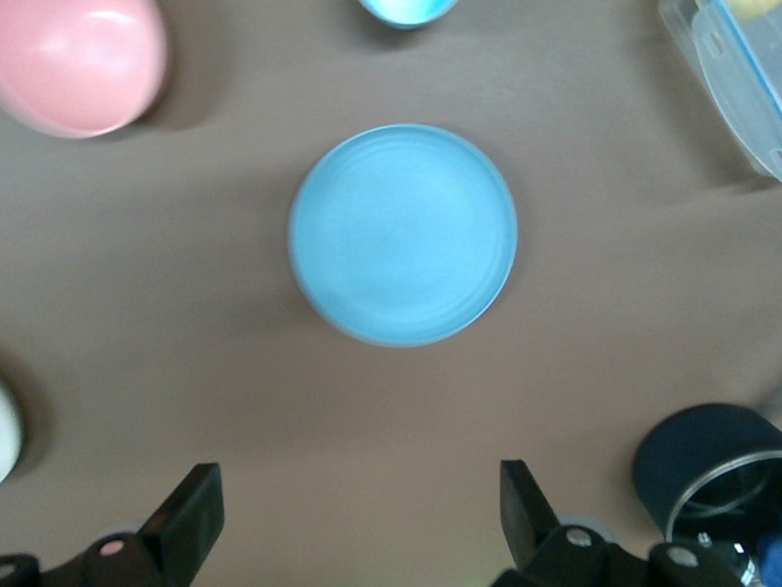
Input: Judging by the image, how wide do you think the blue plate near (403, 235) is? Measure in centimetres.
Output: 21.1 cm
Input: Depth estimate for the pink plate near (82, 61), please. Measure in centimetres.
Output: 38.9 cm
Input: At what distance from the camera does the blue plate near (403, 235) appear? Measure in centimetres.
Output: 44.4 cm
